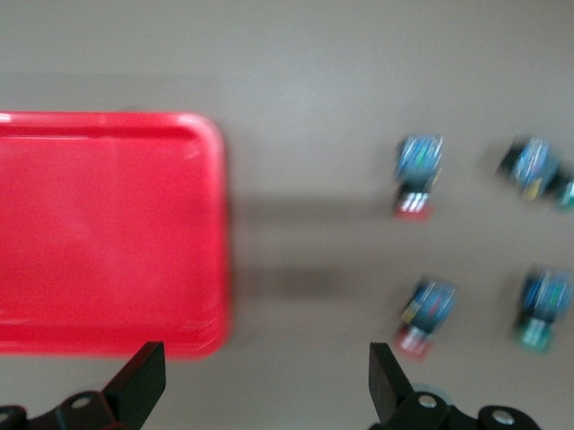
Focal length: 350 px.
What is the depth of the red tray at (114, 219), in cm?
38.3
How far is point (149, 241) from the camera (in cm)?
38.2
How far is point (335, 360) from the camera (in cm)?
41.4
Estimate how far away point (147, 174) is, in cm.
36.6
